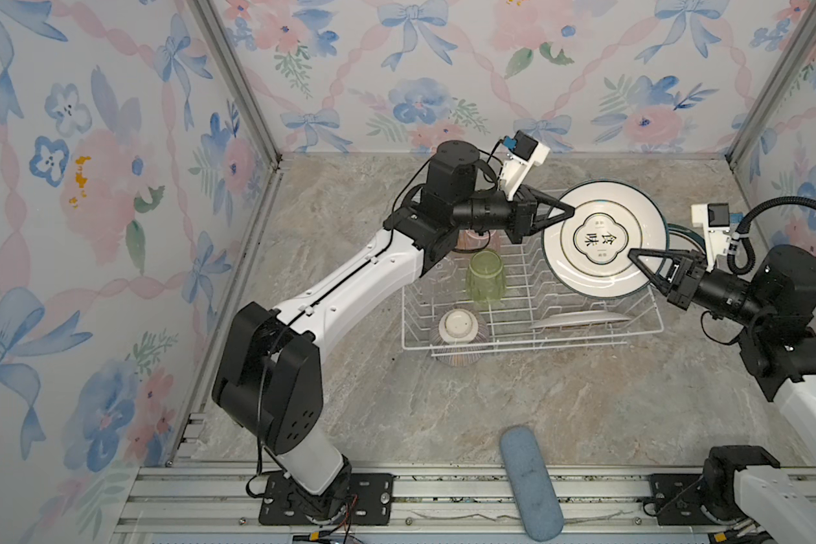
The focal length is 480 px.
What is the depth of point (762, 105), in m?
1.117
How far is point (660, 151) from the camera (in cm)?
126.3
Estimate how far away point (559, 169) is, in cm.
120.7
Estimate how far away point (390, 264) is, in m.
0.552
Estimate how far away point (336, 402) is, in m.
0.851
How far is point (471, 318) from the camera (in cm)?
86.9
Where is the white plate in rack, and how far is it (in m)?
(575, 317), 0.840 m
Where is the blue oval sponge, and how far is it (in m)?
(524, 464), 0.763 m
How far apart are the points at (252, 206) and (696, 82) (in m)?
1.092
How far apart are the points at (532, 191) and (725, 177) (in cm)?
74.2
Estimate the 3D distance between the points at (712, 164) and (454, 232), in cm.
87.4
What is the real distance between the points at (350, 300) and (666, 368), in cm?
65.2
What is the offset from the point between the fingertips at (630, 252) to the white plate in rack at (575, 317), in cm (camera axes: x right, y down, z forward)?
-5.5, 12.4, 12.9
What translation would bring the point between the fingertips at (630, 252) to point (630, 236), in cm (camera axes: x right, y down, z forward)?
-0.3, -2.5, -0.9
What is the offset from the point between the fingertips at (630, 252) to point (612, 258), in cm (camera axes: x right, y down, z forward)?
-2.4, 0.9, 0.9
